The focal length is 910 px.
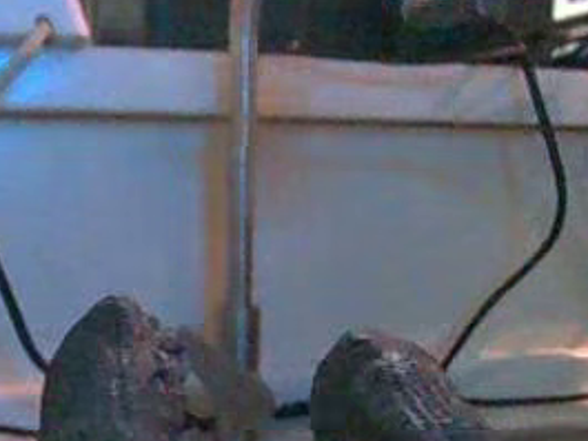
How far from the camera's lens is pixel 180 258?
1.803 ft

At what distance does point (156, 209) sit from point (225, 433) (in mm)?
141

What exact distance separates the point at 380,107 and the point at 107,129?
173 mm

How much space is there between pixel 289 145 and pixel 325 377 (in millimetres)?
487

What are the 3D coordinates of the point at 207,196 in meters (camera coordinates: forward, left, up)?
(0.553, 0.054, 0.014)

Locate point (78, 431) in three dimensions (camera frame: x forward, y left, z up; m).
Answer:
(0.076, 0.019, -0.018)

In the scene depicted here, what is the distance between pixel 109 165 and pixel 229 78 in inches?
3.38

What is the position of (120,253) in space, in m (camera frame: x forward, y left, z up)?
(0.533, 0.105, -0.021)

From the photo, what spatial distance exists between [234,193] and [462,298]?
8.27 inches

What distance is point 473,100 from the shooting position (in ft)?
2.017

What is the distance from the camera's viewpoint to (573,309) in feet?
2.269

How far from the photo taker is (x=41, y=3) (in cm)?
48.1

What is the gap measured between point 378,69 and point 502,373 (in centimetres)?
24.0

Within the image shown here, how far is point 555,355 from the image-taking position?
68.2cm

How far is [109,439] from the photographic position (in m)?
0.074

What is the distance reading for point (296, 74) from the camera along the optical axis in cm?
55.5

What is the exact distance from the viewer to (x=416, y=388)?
8.6 cm

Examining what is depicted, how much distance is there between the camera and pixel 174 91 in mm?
528
